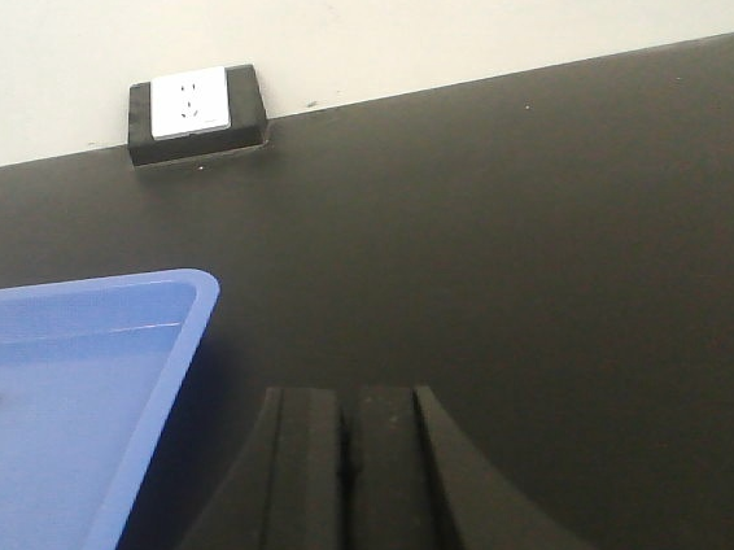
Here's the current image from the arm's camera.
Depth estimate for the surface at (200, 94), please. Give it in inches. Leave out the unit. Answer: 28.4
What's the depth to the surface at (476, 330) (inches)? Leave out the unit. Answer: 14.7
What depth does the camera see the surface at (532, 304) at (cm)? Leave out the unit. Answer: 38.5
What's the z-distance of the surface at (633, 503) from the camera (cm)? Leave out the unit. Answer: 26.5
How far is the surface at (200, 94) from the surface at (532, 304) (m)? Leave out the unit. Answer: 0.495
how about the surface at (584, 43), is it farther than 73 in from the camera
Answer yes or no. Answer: No.
